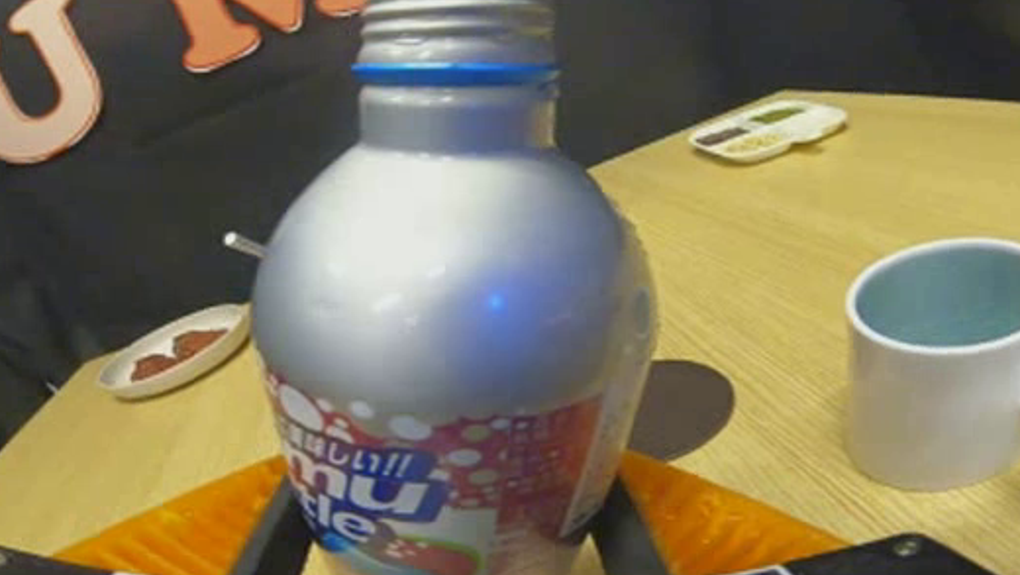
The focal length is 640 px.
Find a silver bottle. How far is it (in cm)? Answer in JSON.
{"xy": [454, 318], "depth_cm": 8.2}
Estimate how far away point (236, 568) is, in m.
0.089
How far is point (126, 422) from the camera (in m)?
0.515
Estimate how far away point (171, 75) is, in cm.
73.5
